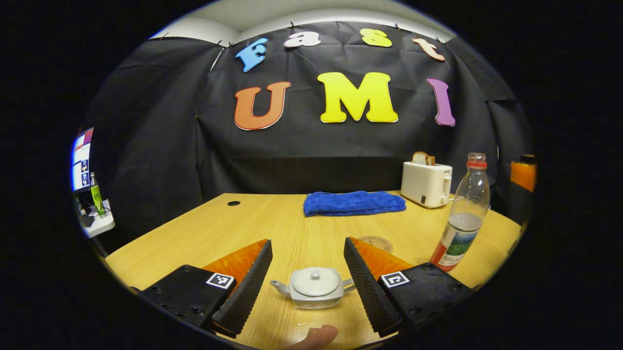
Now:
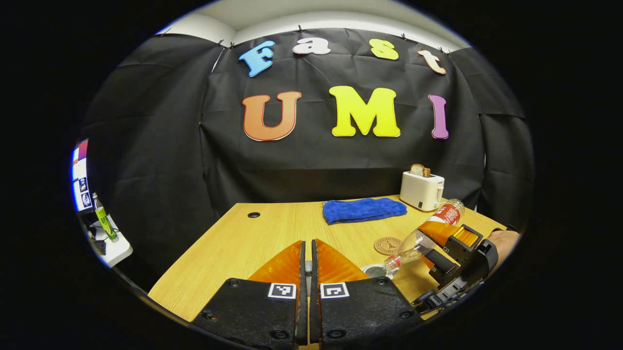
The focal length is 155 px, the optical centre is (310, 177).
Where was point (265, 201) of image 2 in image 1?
[253, 192]
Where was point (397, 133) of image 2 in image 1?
[394, 118]
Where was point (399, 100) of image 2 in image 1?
[395, 84]
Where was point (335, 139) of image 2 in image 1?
[325, 126]
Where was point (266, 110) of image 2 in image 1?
[256, 101]
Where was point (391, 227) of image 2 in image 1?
[381, 224]
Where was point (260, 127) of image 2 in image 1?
[249, 116]
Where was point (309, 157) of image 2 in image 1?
[296, 145]
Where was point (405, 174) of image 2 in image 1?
[406, 164]
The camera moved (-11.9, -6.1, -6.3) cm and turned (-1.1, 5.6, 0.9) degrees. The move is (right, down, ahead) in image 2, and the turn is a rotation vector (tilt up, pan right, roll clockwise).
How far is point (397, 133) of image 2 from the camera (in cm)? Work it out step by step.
Same point in image 1: (394, 118)
Lens distortion: too large to triangulate
Depth ≈ 64.6 cm
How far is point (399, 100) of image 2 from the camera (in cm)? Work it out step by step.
Same point in image 1: (395, 84)
Lens distortion: too large to triangulate
Depth ≈ 61.2 cm
